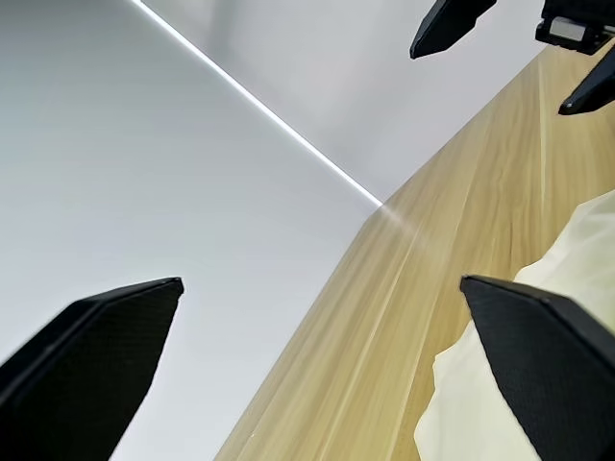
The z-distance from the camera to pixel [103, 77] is 87.8 centimetres.
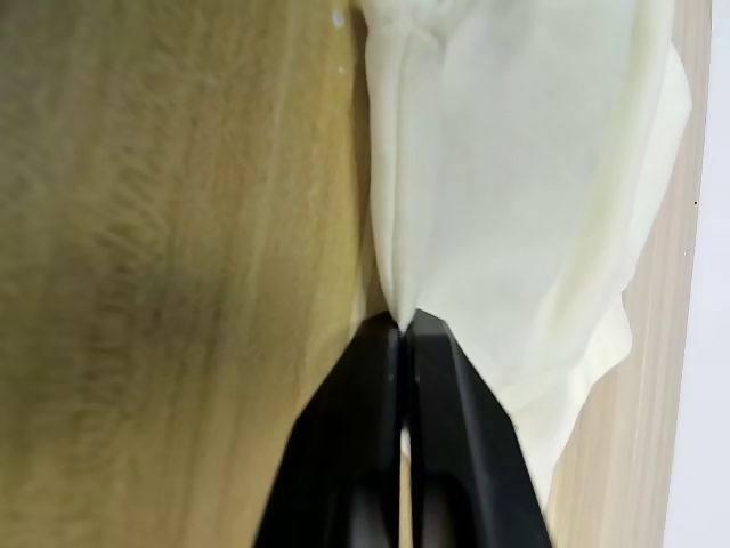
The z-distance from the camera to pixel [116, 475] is 7.2 centimetres.
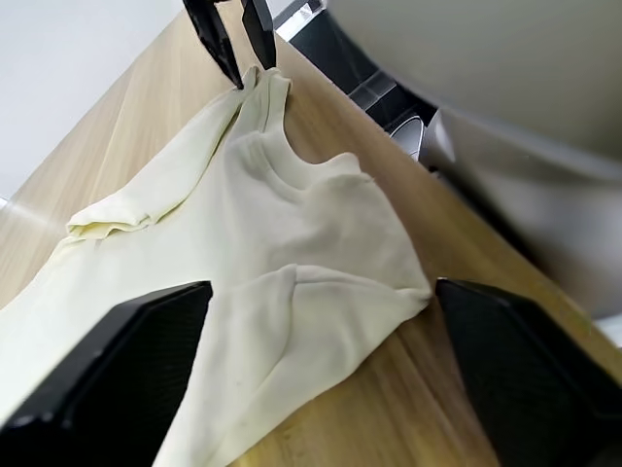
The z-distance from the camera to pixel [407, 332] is 9.8 centimetres.
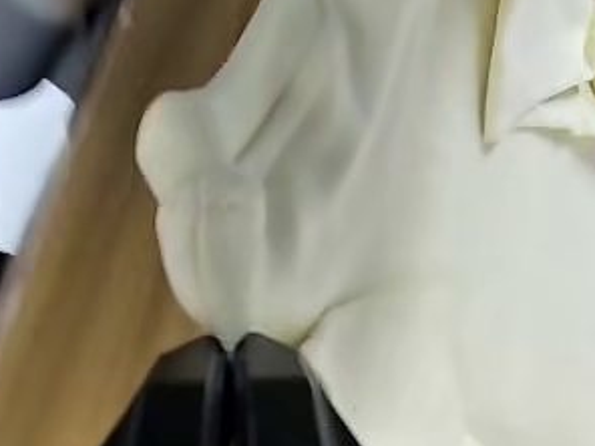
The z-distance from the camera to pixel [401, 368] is 21.1 centimetres.
